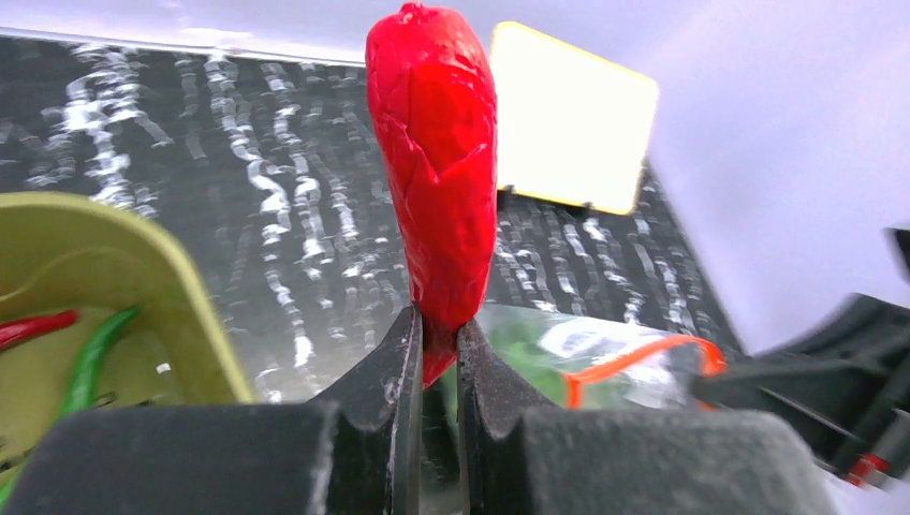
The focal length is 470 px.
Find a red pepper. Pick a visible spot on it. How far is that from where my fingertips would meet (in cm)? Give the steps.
Where the fingertips would meet: pixel (440, 320), depth ≈ 14.9 cm
Red pepper: pixel (430, 93), depth ≈ 8.1 cm
Forward = object depth - fingertip depth = 8.1 - 14.9 = -6.8 cm
Right of the fingertips ≈ -0.1 cm
Down from the fingertips ≈ -4.8 cm
Total distance = √(forward² + right² + down²) = √((-6.8)² + (-0.1)² + (-4.8)²) = 8.3 cm
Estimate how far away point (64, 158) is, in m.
0.407
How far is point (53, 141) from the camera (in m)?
0.408
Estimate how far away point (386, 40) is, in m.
0.081
